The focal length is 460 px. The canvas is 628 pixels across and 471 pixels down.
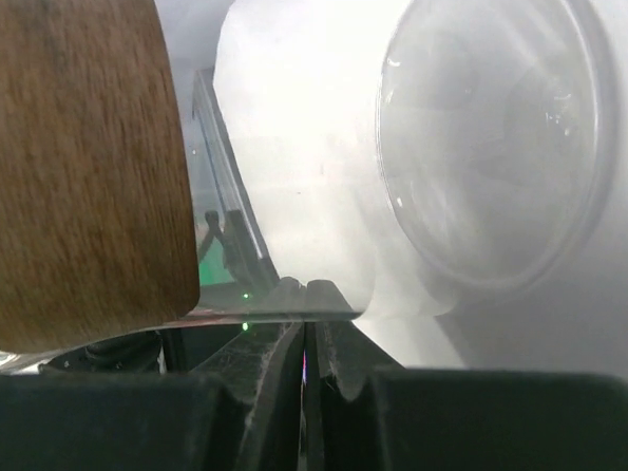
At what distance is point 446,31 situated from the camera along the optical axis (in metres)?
0.117

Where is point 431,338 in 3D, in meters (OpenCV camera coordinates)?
(0.039, 0.035, 0.153)

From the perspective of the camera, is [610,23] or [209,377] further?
[610,23]

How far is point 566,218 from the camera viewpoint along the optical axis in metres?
0.096

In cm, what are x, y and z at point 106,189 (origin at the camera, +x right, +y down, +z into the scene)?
(-3.5, -0.8, 7.7)

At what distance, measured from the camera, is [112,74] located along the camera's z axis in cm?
7.6

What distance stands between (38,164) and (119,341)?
0.273 meters

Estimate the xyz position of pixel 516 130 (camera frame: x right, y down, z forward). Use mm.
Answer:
(47, -24, 105)

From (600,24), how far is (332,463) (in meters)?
0.086

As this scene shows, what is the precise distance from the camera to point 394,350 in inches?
6.99

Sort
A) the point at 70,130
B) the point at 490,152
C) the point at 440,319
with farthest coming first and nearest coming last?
the point at 440,319
the point at 490,152
the point at 70,130

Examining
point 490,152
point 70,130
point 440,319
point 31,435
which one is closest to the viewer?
point 31,435

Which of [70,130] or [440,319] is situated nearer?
[70,130]

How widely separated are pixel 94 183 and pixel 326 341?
5.2cm

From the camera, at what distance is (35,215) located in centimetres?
7.4

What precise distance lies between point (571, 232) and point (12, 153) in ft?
0.347

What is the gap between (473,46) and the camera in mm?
110

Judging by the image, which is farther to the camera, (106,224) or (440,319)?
(440,319)

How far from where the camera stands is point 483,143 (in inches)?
4.52

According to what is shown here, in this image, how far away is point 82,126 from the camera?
7.4 centimetres

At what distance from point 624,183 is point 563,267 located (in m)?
0.024

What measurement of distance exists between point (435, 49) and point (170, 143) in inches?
3.14

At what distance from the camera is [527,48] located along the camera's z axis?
9.7 cm
